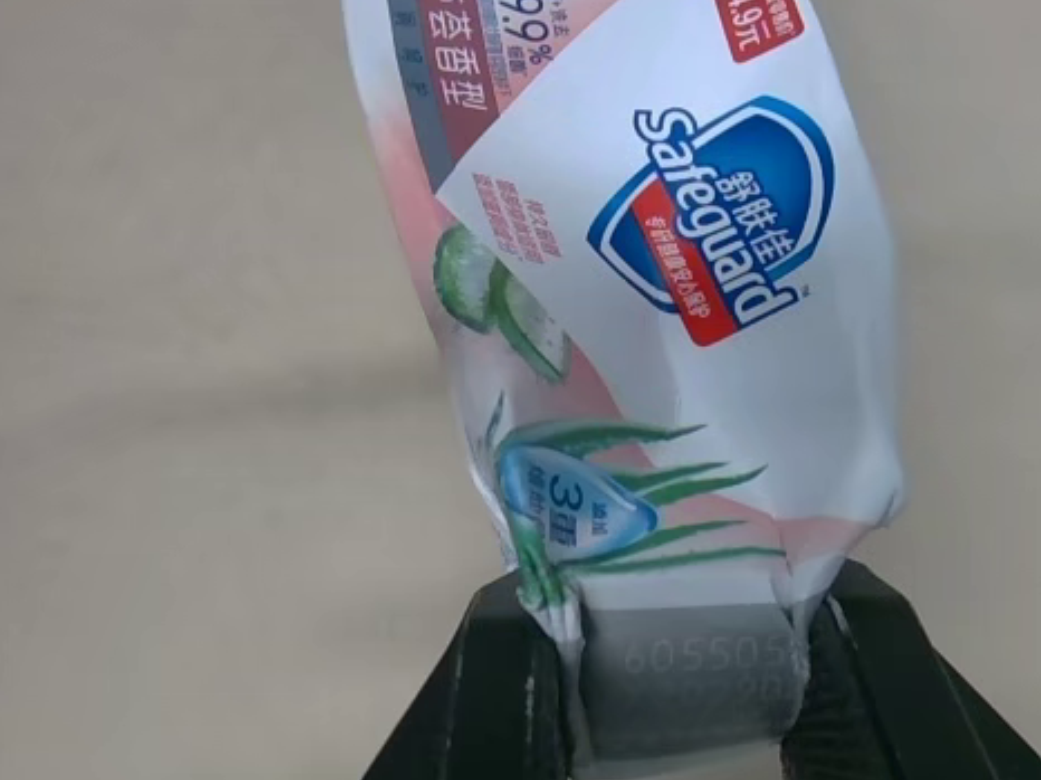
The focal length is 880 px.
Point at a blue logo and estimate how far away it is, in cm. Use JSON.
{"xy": [711, 226], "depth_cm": 9.7}
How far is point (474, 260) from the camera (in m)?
0.10
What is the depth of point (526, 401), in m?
0.09
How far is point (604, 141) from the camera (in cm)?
10.0
